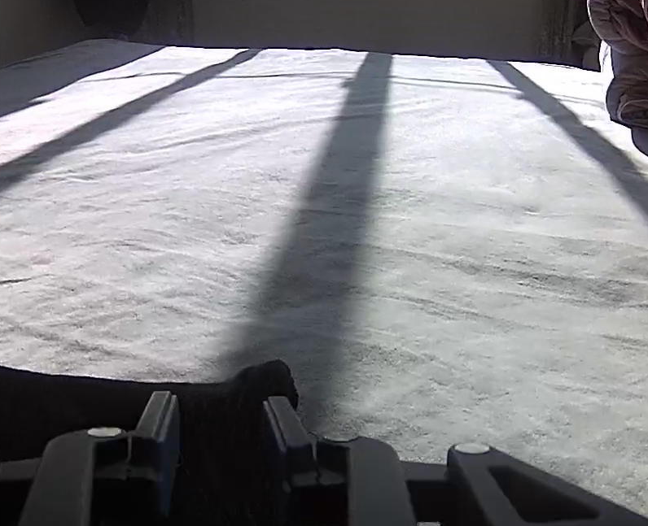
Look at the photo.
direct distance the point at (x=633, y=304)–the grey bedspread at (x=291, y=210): 26.7 cm
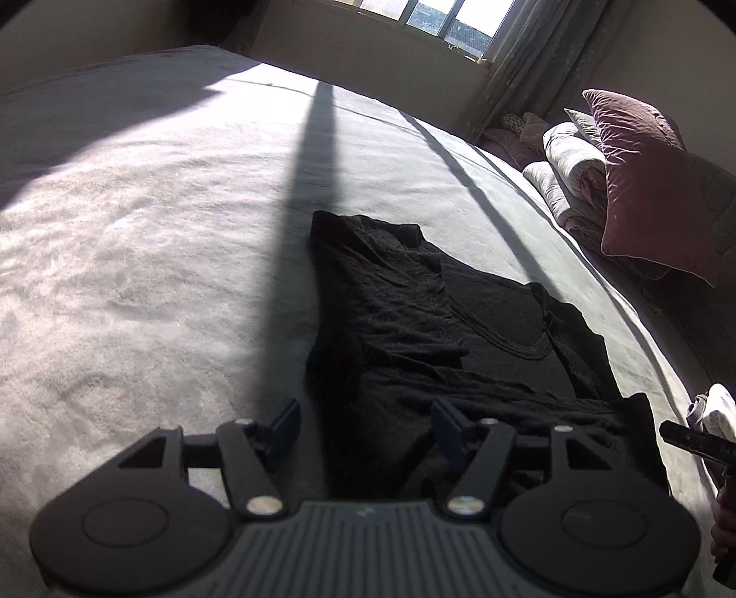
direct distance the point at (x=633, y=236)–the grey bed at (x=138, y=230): 100.6 cm
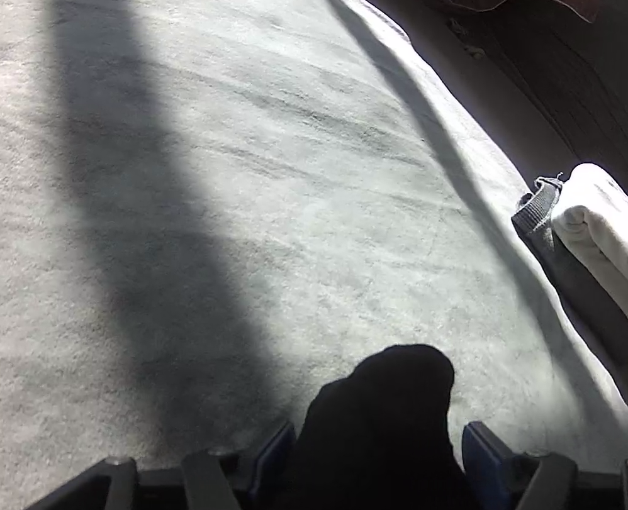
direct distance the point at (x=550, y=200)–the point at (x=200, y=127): 34.4 cm
